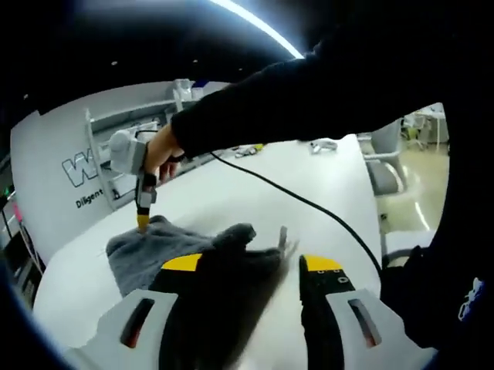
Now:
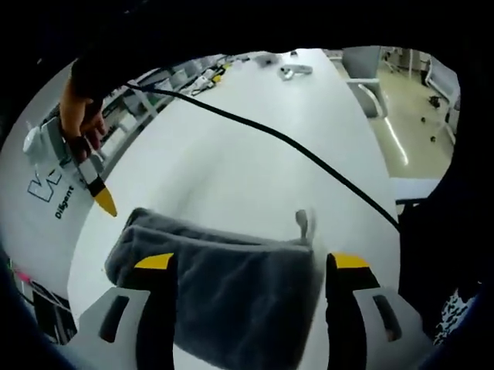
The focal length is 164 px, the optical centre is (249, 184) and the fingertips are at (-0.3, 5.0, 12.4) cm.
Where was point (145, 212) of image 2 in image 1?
[163, 220]
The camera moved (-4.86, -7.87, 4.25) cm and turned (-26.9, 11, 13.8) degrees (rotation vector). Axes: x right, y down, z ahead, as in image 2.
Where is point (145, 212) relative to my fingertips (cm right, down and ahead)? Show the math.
Match in image 1: (163, 220)
Lens distortion: noticeable, but triangulation still works here
Without the rotation = (163, 220) rotated by (26.9, -11, -13.8) degrees = (124, 168)
Parallax in y = 168 - 212 = -44 px
Pixels from centre = 168 - 184 = -16 px
Depth = (focal length * move down - pixels from centre * move ahead) / parallax = (164 * (-7.87) - (-16) * 4.25) / (-44) = (-1290.68 - (-68)) / (-44) = -1222.68 / (-44) = 27.8 cm
Right of the camera ≈ -20.9 cm
Down from the camera ≈ 5.5 cm
Offset = (right, down, depth) - fingertips = (-20.9, 5.5, 27.8) - (-0.3, 5.0, 12.4) = (-20.6, 0.5, 15.4) cm
If I closed now, would that point be between the fingertips? no
